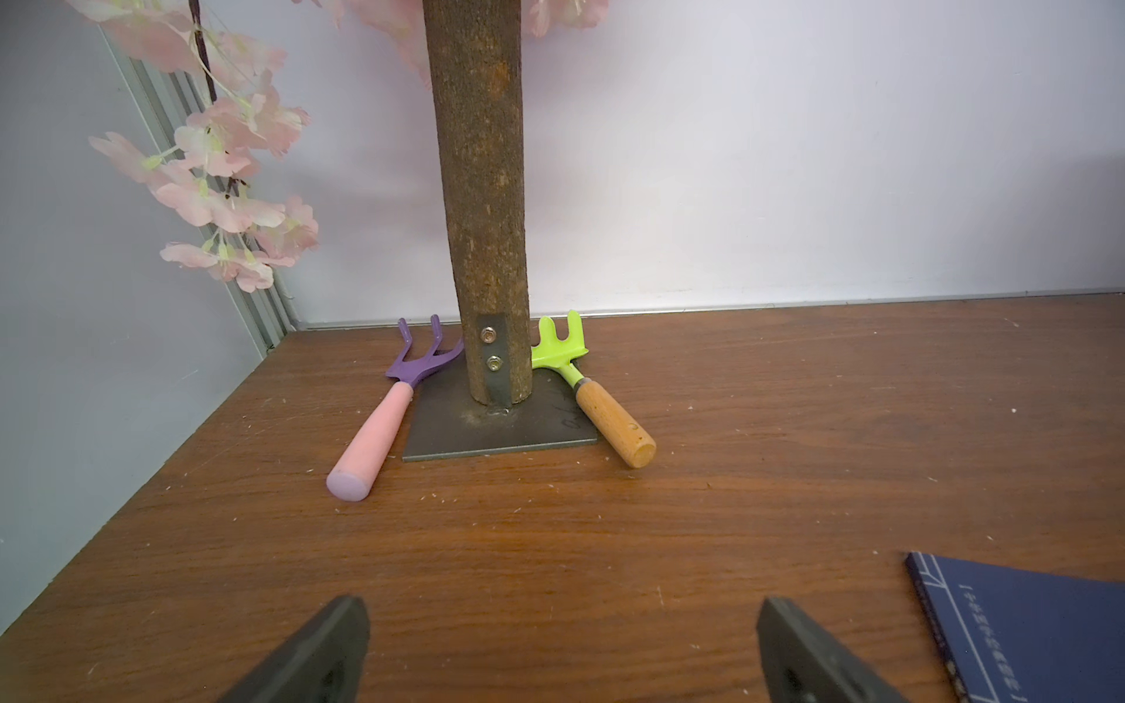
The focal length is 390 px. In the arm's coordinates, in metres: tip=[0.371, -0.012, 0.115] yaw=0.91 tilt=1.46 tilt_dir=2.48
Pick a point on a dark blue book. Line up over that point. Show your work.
Dark blue book: pixel (1021, 657)
Going straight down, the gripper lands: below the image
Offset right in the image ~ 0.205 m
Offset up in the image ~ 0.028 m
Image right, in the arm's axes = (cos(yaw), sin(yaw)) = (cos(0.91), sin(0.91)) = (0.614, 0.790)
Image up, in the arm's axes = (-sin(yaw), cos(yaw)) = (-0.790, 0.614)
Move = offset right * image right + offset up * image up = 0.205 * (0.614, 0.790) + 0.028 * (-0.790, 0.614) = (0.104, 0.179) m
New position = tip + move = (0.371, -0.012) + (0.104, 0.179) = (0.475, 0.167) m
Length of the move = sqrt(0.104**2 + 0.179**2) = 0.207 m
Lined up to begin with (within 0.02 m)? 0.207 >= 0.02, so no
